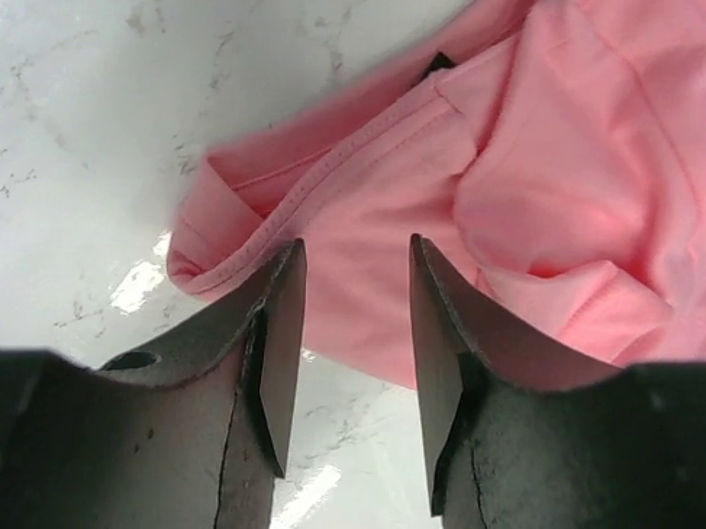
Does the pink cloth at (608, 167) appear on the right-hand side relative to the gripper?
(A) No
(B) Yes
B
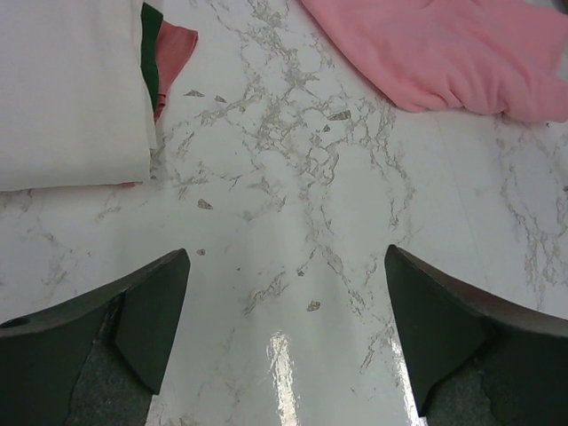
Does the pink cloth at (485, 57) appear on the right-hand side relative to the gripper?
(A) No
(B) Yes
B
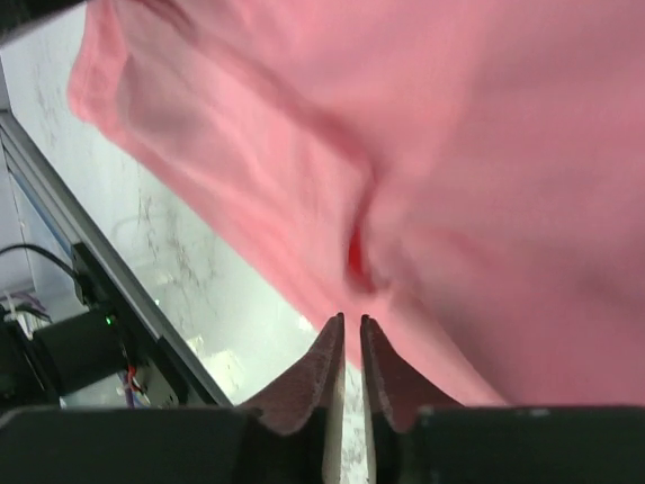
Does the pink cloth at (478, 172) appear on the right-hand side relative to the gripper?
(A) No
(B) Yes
B
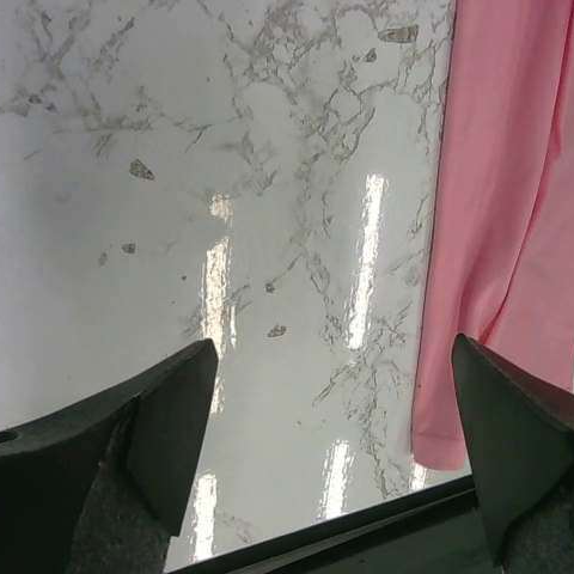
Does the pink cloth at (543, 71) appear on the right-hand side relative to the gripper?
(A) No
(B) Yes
B
